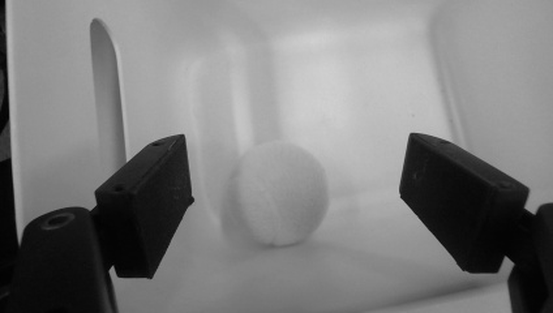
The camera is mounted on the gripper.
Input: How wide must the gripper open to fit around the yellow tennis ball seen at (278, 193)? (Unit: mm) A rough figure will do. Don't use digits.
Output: Seventy-one millimetres.
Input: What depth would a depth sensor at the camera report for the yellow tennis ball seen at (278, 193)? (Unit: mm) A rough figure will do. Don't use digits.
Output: One hundred eighty-eight millimetres.
